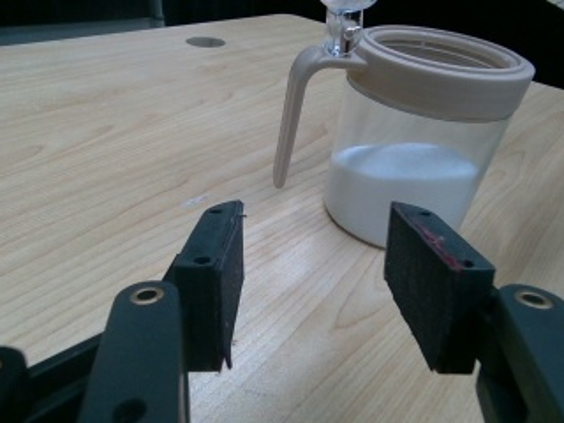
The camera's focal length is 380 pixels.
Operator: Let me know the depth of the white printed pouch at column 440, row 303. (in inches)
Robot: No white printed pouch in this image.
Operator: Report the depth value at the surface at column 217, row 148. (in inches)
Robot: 10.6 inches.
